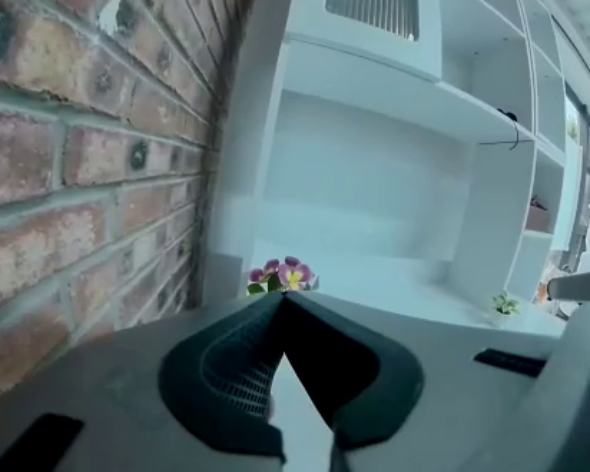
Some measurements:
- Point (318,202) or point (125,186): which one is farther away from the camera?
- That would be point (318,202).
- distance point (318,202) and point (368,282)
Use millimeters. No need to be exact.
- Just about 288 mm.
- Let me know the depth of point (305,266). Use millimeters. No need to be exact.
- 329 mm or so.
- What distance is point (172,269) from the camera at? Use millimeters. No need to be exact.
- It's about 368 mm away.
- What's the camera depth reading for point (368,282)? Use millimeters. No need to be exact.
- Estimated at 651 mm.
